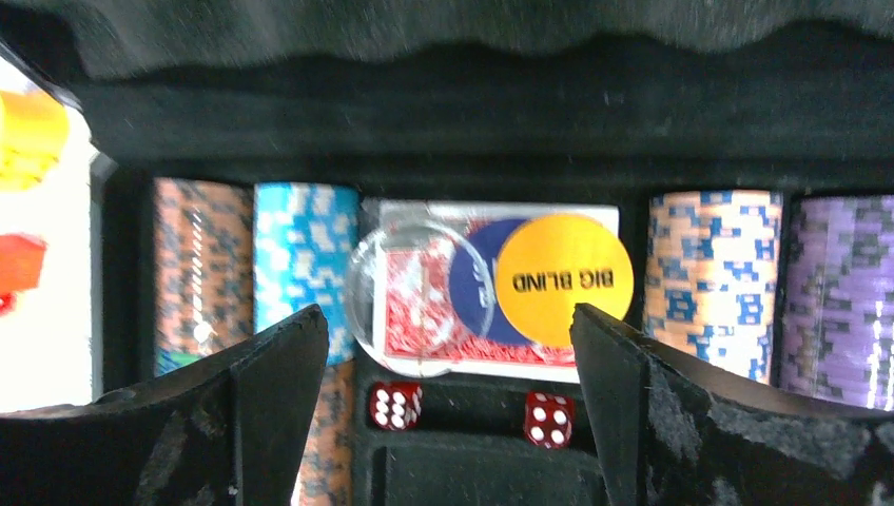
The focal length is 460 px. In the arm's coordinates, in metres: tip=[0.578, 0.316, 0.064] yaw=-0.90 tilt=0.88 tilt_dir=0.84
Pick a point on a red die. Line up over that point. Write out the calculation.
Red die: pixel (547, 408)
Going straight down, the gripper lands at: (462, 305)
Offset right in the image ≈ 0.031 m
Offset up in the image ≈ -0.040 m
Image right, in the arm's axes = (cos(yaw), sin(yaw)) = (cos(-0.90), sin(-0.90)) = (0.622, -0.783)
Image up, in the arm's axes = (-sin(yaw), cos(yaw)) = (0.783, 0.622)
Move = offset right × image right + offset up × image up = 0.031 × (0.622, -0.783) + (-0.040) × (0.783, 0.622) = (-0.012, -0.049) m
New position = tip + move = (0.578, 0.316) + (-0.012, -0.049) = (0.566, 0.267) m
Length of the move = √((-0.012)² + (-0.049)²) = 0.050 m
Lined up before the move (within 0.02 m)? 0.050 ≥ 0.02, so no
